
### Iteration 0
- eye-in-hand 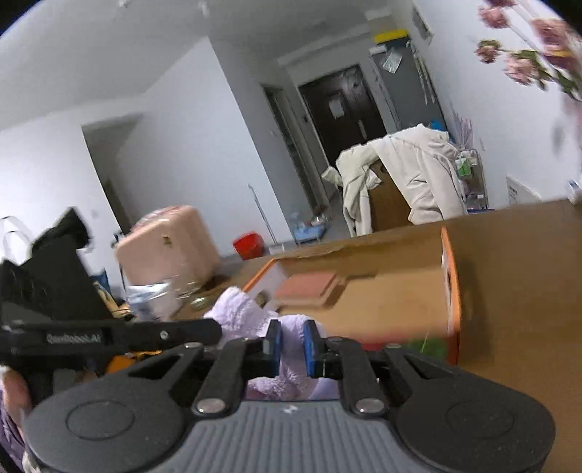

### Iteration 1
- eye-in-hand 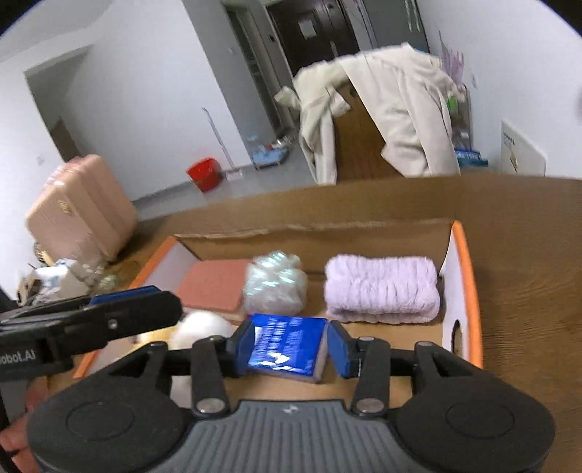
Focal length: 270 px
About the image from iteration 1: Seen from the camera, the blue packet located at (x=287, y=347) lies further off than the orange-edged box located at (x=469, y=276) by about 6 centimetres.
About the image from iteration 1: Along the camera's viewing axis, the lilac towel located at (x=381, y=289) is 21 centimetres out.
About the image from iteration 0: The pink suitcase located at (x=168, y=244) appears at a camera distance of 67 centimetres.
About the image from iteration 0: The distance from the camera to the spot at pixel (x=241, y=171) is 285 centimetres.
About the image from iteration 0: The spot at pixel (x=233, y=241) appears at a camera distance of 336 centimetres.
